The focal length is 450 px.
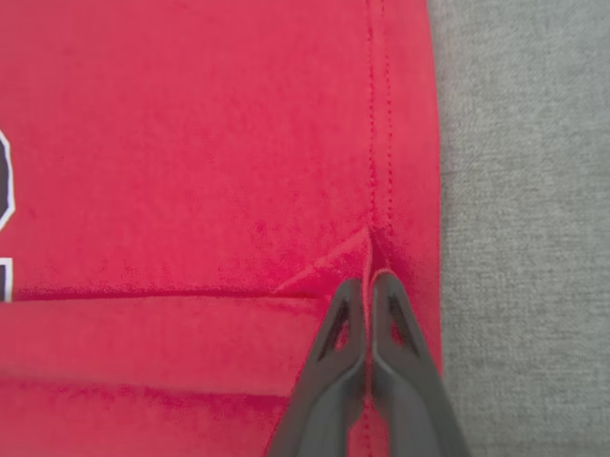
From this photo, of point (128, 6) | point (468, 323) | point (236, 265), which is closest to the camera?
point (468, 323)

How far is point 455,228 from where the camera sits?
107mm

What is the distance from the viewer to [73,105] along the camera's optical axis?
153 mm

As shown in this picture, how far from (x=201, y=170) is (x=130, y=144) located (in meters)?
0.026

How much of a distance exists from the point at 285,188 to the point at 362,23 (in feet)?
0.157

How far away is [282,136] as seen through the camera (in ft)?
0.410

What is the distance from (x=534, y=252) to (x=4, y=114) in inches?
6.79

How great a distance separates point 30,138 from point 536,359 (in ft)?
0.544

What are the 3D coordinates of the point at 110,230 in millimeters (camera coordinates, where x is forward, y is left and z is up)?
(143, 58, -1)

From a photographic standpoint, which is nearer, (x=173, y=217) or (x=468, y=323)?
(x=468, y=323)

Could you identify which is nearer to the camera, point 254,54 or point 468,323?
point 468,323

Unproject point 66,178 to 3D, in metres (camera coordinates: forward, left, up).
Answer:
(0.151, 0.074, 0.016)

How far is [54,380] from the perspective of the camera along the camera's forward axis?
0.473 ft

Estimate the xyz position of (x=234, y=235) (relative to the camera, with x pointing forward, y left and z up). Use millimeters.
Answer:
(127, 19, -2)

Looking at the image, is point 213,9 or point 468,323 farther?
point 213,9

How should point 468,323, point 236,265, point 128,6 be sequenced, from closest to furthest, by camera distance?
1. point 468,323
2. point 236,265
3. point 128,6

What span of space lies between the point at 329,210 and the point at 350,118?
0.025m

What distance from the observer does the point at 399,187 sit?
0.111 metres

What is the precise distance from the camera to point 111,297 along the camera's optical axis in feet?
0.464

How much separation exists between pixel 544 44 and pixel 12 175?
0.166 metres

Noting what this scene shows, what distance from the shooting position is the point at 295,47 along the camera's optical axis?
126mm

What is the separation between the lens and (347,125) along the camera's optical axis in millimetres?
117

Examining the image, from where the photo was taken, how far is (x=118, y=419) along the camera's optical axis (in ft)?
0.448
